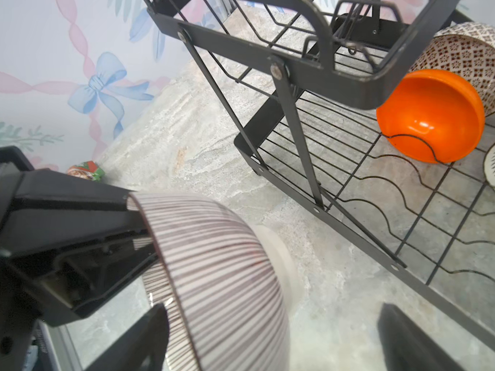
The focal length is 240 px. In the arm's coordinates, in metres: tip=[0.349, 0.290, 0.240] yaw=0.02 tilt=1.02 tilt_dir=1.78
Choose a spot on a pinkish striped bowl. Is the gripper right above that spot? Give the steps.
Pinkish striped bowl: pixel (220, 280)
Where the gripper would land: (271, 317)
Offset right in the image ~ -0.007 m
Offset up in the image ~ 0.008 m
Image right, in the arm's axes = (cos(yaw), sin(yaw)) = (cos(0.02), sin(0.02)) = (1.000, 0.020)
Image up, in the arm's axes = (-sin(yaw), cos(yaw)) = (-0.020, 1.000)
Move = offset right * image right + offset up * image up = -0.007 * (1.000, 0.020) + 0.008 * (-0.020, 1.000) = (-0.007, 0.008) m
Goal = tip + move = (0.349, 0.290) + (-0.007, 0.008) = (0.342, 0.298) m
Length of the move = sqrt((-0.007)**2 + 0.008**2) = 0.011 m
Lined up (within 0.02 m)? 0.011 < 0.02, so yes
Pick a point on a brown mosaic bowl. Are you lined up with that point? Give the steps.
Brown mosaic bowl: pixel (472, 58)
Where the gripper would land: (271, 317)
Offset right in the image ~ 0.183 m
Offset up in the image ~ 0.219 m
Image right, in the arm's axes = (cos(yaw), sin(yaw)) = (cos(0.02), sin(0.02)) = (1.000, 0.020)
Image up, in the arm's axes = (-sin(yaw), cos(yaw)) = (-0.020, 1.000)
Move = offset right * image right + offset up * image up = 0.183 * (1.000, 0.020) + 0.219 * (-0.020, 1.000) = (0.179, 0.223) m
Goal = tip + move = (0.349, 0.290) + (0.179, 0.223) = (0.528, 0.513) m
Length of the move = sqrt(0.179**2 + 0.223**2) = 0.286 m
Lined up (within 0.02 m)? 0.286 >= 0.02, so no
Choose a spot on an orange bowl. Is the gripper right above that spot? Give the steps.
Orange bowl: pixel (429, 126)
Where the gripper would land: (271, 317)
Offset right in the image ~ 0.153 m
Offset up in the image ~ 0.198 m
Image right, in the arm's axes = (cos(yaw), sin(yaw)) = (cos(0.02), sin(0.02)) = (1.000, 0.020)
Image up, in the arm's axes = (-sin(yaw), cos(yaw)) = (-0.020, 1.000)
Move = offset right * image right + offset up * image up = 0.153 * (1.000, 0.020) + 0.198 * (-0.020, 1.000) = (0.149, 0.201) m
Goal = tip + move = (0.349, 0.290) + (0.149, 0.201) = (0.498, 0.491) m
Length of the move = sqrt(0.149**2 + 0.201**2) = 0.250 m
Lined up (within 0.02 m)? 0.250 >= 0.02, so no
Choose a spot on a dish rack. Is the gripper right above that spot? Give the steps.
Dish rack: pixel (320, 70)
Where the gripper would land: (271, 317)
Offset right in the image ~ 0.031 m
Offset up in the image ~ 0.090 m
Image right, in the arm's axes = (cos(yaw), sin(yaw)) = (cos(0.02), sin(0.02)) = (1.000, 0.020)
Image up, in the arm's axes = (-sin(yaw), cos(yaw)) = (-0.020, 1.000)
Move = offset right * image right + offset up * image up = 0.031 * (1.000, 0.020) + 0.090 * (-0.020, 1.000) = (0.029, 0.091) m
Goal = tip + move = (0.349, 0.290) + (0.029, 0.091) = (0.378, 0.381) m
Length of the move = sqrt(0.029**2 + 0.091**2) = 0.096 m
Lined up (within 0.02 m)? 0.096 >= 0.02, so no
